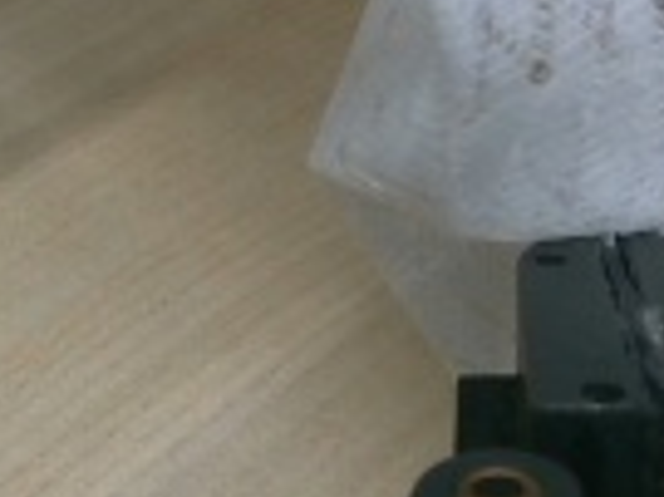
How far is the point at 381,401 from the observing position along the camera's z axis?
0.130 meters

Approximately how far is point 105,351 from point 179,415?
1.2cm

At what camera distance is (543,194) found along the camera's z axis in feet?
0.349

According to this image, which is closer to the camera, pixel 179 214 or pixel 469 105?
pixel 469 105

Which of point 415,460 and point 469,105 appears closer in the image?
point 469,105

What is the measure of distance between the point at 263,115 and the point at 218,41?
15 millimetres

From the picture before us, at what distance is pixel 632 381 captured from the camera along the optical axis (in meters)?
0.079

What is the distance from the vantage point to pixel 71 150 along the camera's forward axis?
0.490 ft

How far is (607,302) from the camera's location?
0.091 meters

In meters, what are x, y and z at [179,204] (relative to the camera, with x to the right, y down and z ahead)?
(-0.019, -0.006, 0.145)

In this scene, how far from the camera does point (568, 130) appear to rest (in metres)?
0.103

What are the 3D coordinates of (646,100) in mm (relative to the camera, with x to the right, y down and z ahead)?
(30, -14, 100)

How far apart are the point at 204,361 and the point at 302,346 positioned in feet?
0.038

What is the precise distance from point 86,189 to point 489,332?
0.195 feet

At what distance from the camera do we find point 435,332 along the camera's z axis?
12.2 cm

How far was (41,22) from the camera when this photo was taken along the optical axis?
16.2 centimetres

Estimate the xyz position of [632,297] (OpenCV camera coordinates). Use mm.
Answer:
(27, 4, 93)

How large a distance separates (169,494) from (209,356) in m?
0.017

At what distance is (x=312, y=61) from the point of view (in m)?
0.159

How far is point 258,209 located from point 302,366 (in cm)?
2.4
